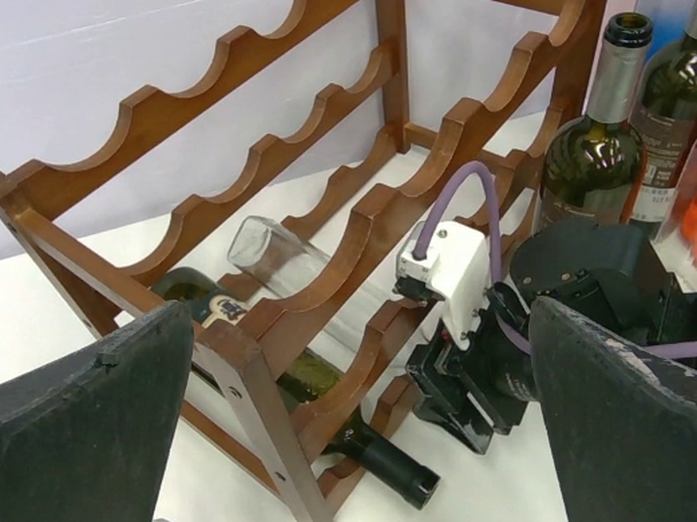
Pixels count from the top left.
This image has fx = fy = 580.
Input: Estimate the straight-line distance from the gripper tips to the dark green wine bottle near 595,151. Answer in inches.
Output: 12.8 inches
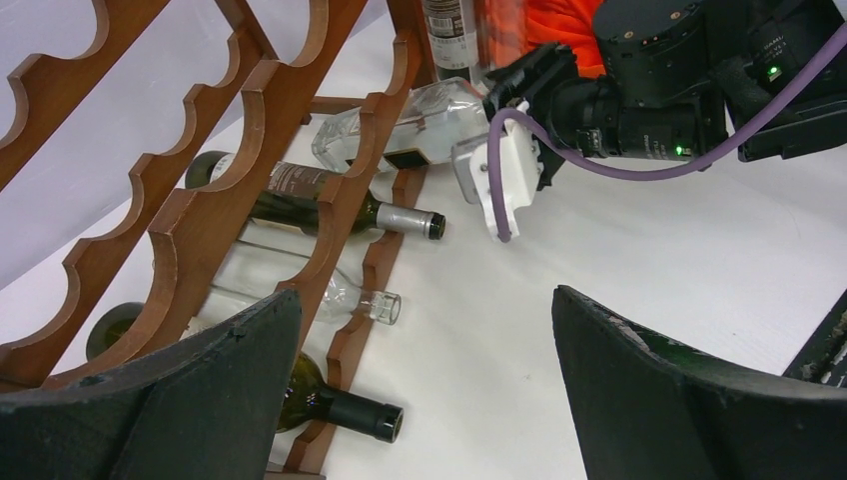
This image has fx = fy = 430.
Input: Estimate the straight-line distance from the gripper tips to the wine bottle near 287,204. Answer in inches.
Output: 13.2 inches
